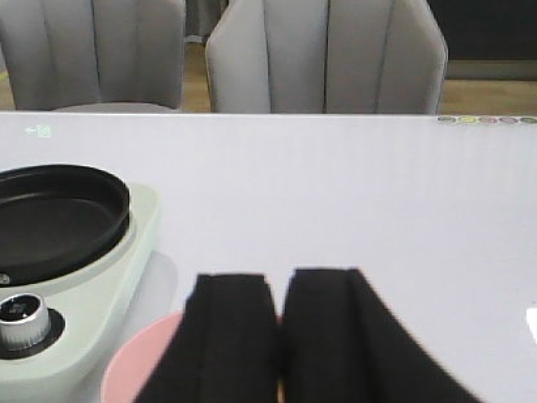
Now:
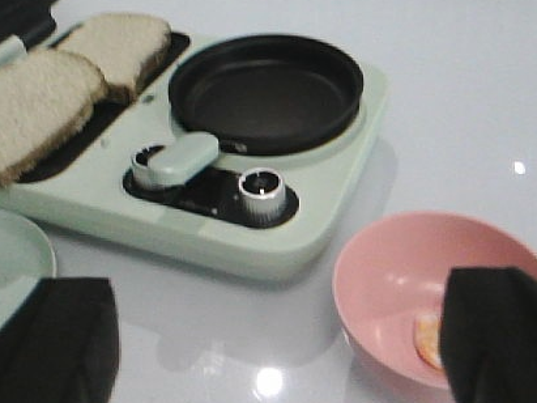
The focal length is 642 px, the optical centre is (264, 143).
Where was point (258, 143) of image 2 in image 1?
[20, 271]
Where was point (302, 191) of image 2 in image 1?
[69, 311]
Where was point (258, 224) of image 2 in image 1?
[18, 353]
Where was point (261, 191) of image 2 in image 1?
[20, 317]
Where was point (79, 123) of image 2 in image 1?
out of view
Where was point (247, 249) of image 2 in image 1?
[6, 382]
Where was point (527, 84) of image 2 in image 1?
[292, 188]
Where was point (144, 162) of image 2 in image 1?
out of view
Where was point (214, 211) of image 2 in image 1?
out of view
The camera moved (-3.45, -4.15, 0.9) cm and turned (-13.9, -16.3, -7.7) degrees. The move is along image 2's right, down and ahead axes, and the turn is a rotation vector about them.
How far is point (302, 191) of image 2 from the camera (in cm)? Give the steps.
Match in image 1: (69, 311)
Lens distortion: small
With the camera's turn undone = (69, 311) rotated by (13.9, 16.3, 7.7) degrees = (251, 134)
Shift in y = 134 - 191 = -57 px
Pixels from centre = 134 - 143 = -9 px
Depth = (focal length × move down - pixels from centre × move ahead) / shift = (642 × (-4.15) - (-9) × 0.9) / (-57) = (-2664.3 - (-8.1)) / (-57) = -2656.2 / (-57) = 46.6 cm
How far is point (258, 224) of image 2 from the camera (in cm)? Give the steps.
Match in image 1: (18, 353)
Lens distortion: small
With the camera's turn undone = (18, 353) rotated by (13.9, 16.3, 7.7) degrees = (205, 163)
Shift in y = 163 - 224 = -61 px
Pixels from centre = 163 - 143 = 20 px
Depth = (focal length × move down - pixels from centre × move ahead) / shift = (642 × (-4.15) - 20 × 0.9) / (-61) = (-2664.3 - 18) / (-61) = -2682.3 / (-61) = 44.0 cm
